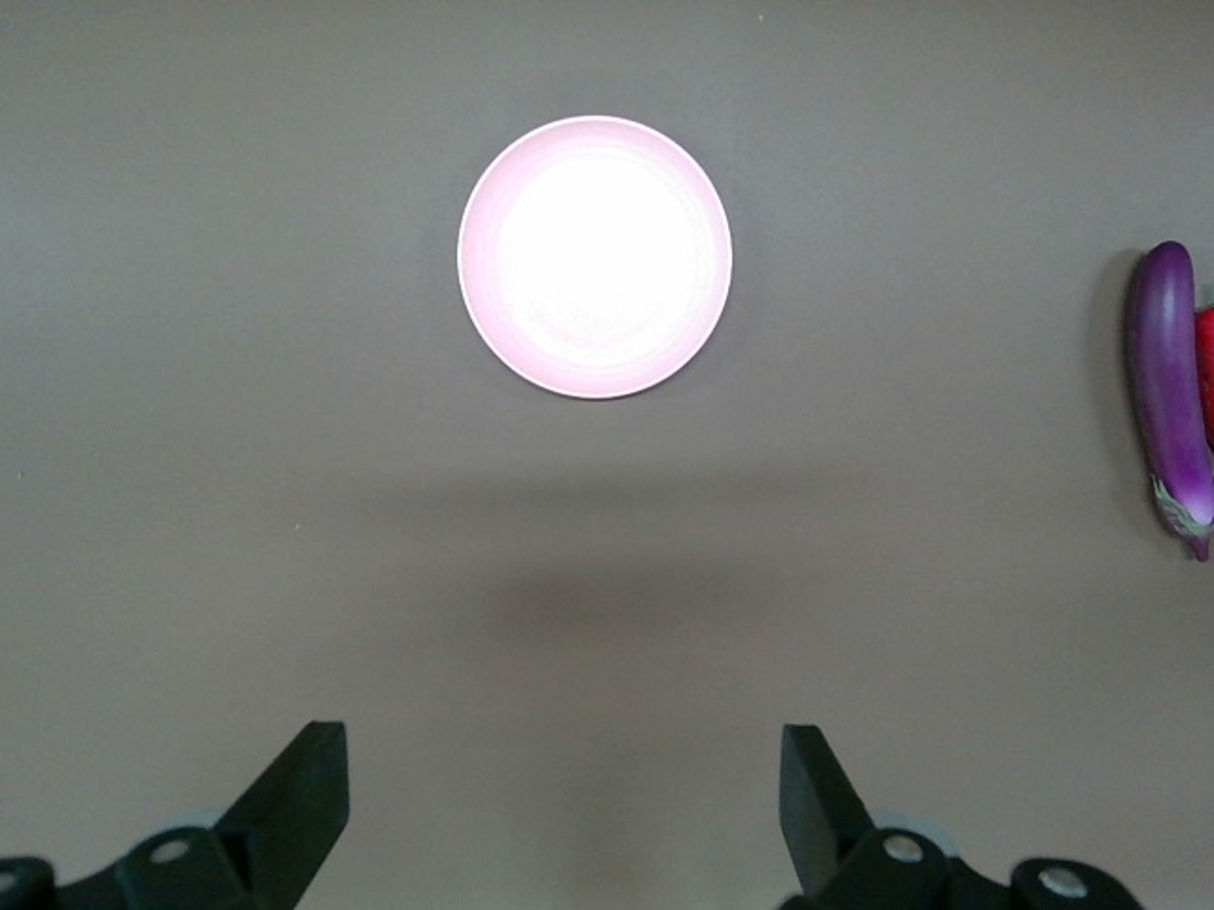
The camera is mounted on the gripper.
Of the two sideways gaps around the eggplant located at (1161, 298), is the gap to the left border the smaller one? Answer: no
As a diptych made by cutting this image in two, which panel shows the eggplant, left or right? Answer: right
